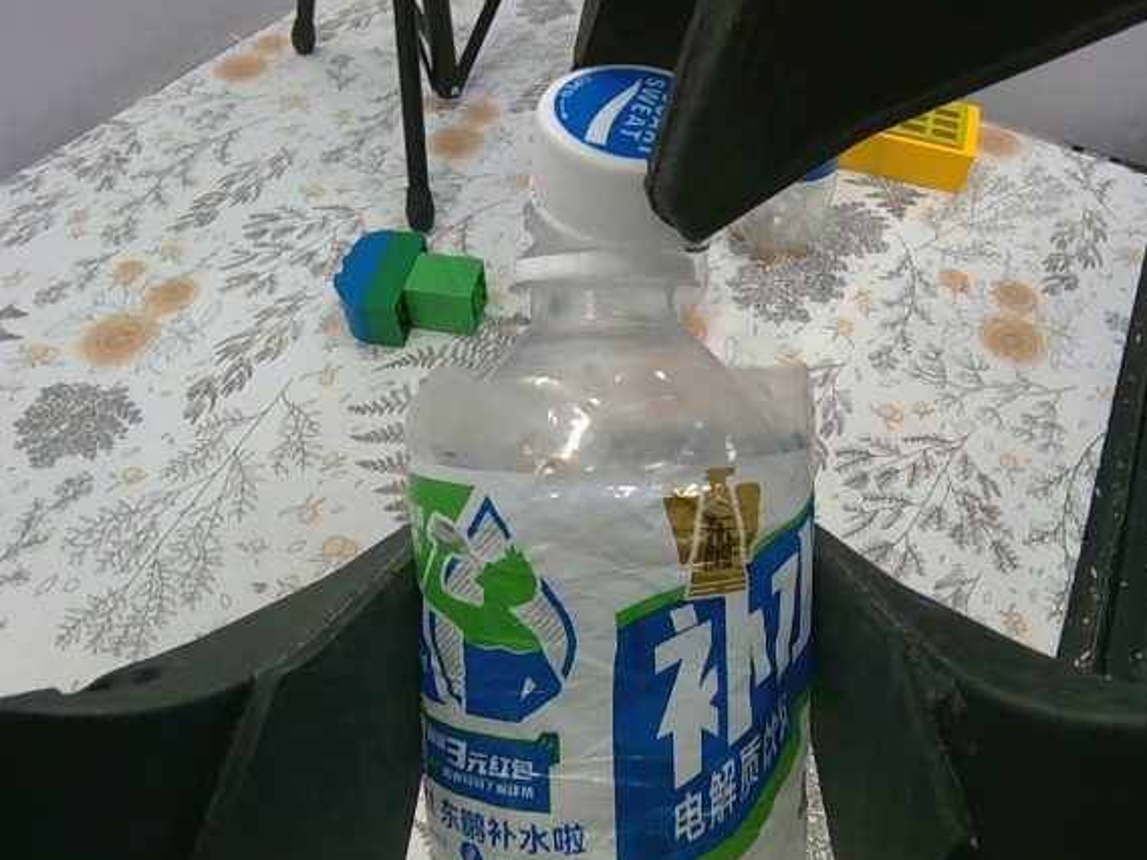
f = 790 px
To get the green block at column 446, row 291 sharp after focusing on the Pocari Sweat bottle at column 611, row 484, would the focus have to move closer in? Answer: No.
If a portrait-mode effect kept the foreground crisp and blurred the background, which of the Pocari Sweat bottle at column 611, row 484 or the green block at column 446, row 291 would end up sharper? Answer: The Pocari Sweat bottle.
